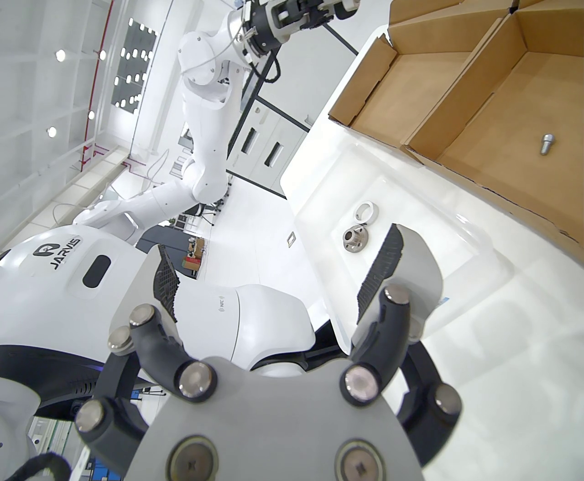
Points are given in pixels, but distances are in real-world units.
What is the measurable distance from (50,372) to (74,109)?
6.550 metres

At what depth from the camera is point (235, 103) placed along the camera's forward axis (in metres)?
0.416

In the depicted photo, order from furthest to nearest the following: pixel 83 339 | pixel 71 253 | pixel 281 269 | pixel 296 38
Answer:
pixel 281 269
pixel 296 38
pixel 71 253
pixel 83 339

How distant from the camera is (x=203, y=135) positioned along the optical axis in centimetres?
44.6

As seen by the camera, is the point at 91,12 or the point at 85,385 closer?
the point at 85,385

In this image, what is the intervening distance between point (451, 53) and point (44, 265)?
30.48 inches

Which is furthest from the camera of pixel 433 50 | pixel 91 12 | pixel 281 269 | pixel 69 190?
pixel 69 190

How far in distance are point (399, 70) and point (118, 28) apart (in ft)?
21.641

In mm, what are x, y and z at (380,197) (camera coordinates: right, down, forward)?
(195, -64, 421)

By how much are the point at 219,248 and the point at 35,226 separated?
4135mm

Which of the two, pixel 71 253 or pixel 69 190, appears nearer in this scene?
pixel 71 253

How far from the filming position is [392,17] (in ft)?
1.559

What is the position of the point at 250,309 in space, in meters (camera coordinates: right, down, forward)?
(-0.065, 0.170, 0.466)

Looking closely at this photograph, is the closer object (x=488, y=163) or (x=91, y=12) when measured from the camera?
(x=488, y=163)

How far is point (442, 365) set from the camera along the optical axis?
0.818 feet

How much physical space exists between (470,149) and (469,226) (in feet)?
0.397

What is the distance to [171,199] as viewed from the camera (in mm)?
521

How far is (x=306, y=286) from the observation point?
68.00 inches

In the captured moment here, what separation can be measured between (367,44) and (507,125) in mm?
603

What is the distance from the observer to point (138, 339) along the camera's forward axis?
0.232 ft

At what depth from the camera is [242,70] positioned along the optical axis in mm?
379

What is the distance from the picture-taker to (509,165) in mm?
250

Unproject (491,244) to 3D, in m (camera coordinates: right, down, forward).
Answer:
(0.254, 0.018, 0.245)
